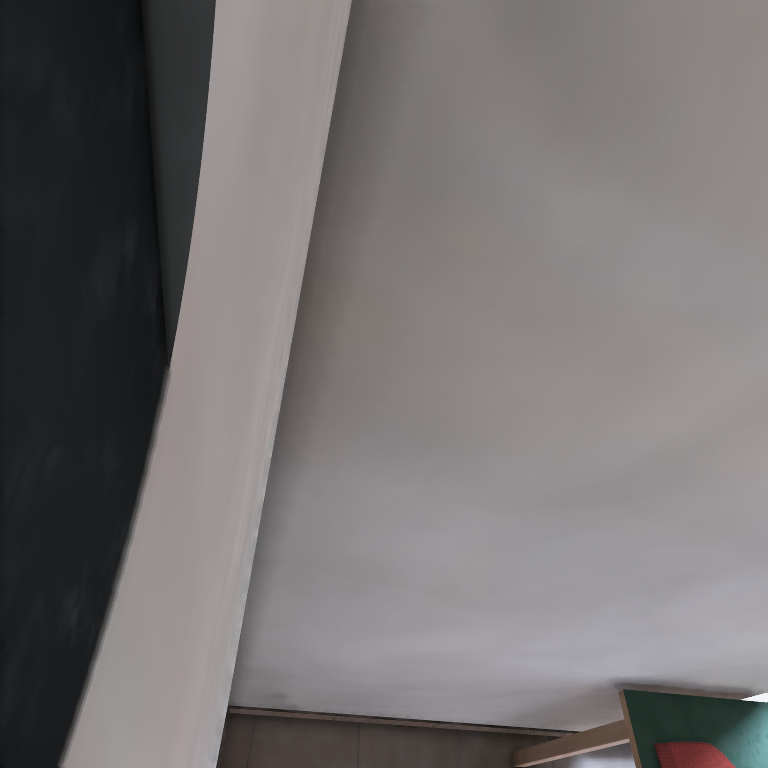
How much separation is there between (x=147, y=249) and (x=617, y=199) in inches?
11.84

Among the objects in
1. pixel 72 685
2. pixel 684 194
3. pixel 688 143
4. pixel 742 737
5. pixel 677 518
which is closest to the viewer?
pixel 688 143

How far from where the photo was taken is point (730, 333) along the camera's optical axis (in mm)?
417

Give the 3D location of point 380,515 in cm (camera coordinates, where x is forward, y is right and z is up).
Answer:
(65.7, -0.4, -16.3)

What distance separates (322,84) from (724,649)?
1.301m

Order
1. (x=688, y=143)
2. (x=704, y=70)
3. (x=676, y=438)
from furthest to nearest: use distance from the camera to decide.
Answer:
(x=676, y=438)
(x=688, y=143)
(x=704, y=70)

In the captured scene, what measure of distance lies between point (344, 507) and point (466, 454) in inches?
7.06

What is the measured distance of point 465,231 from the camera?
35.3 centimetres

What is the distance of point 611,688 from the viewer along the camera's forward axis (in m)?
1.311

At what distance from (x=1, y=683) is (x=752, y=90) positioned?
0.479 meters

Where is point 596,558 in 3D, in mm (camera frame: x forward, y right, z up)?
(738, 295, -243)

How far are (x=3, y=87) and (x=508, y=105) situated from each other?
23.5 centimetres

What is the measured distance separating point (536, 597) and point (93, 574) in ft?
2.297

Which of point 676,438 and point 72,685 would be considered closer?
point 72,685

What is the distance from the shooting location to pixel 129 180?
0.289m

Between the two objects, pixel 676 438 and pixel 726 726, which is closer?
pixel 676 438

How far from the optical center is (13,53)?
0.169 meters

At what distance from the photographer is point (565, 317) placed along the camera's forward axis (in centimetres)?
40.8

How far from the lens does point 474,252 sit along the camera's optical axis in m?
0.366

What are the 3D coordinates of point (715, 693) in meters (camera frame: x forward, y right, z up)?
(1.326, 0.827, -0.772)

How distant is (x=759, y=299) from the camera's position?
15.38 inches

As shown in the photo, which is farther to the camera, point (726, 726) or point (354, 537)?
point (726, 726)

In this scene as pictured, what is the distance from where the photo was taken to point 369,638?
1044 millimetres
